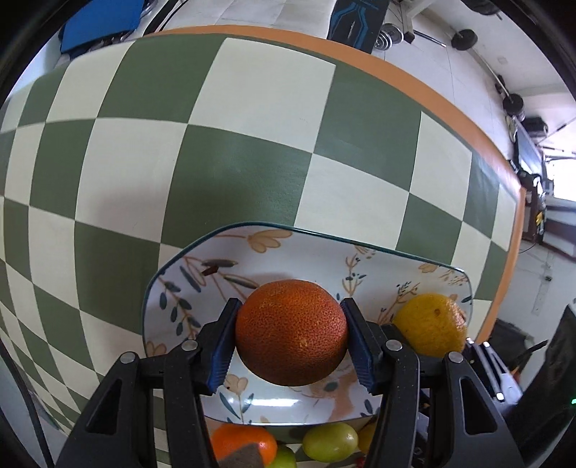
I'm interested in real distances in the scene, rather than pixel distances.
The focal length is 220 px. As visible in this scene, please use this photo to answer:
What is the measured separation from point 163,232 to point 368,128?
15.2 centimetres

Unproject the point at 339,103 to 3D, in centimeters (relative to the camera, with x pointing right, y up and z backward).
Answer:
(3.3, 9.5, -12.4)

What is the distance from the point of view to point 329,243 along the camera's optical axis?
11.4 centimetres

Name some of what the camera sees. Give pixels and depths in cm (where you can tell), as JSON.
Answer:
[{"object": "floral plate", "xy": [223, 252], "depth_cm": 11.1}, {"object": "yellow orange", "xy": [430, 324], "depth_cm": 10.9}, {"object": "green fruit", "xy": [329, 441]}, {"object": "orange fruit", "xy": [244, 441]}]

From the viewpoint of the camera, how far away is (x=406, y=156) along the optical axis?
14.1 cm

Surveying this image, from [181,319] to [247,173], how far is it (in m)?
0.098

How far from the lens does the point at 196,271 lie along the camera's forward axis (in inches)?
4.37

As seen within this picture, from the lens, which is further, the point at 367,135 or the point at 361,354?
the point at 367,135

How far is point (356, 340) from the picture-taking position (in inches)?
3.20

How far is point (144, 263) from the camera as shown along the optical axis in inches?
4.81

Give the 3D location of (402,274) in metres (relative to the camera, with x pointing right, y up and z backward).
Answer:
(0.079, -0.021, -0.141)

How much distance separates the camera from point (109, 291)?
0.119 m

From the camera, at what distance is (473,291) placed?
19.4cm

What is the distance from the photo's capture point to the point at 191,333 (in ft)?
0.411

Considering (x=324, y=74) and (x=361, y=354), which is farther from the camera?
(x=324, y=74)

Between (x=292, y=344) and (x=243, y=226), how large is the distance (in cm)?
5.7

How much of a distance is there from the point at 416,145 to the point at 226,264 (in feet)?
0.535
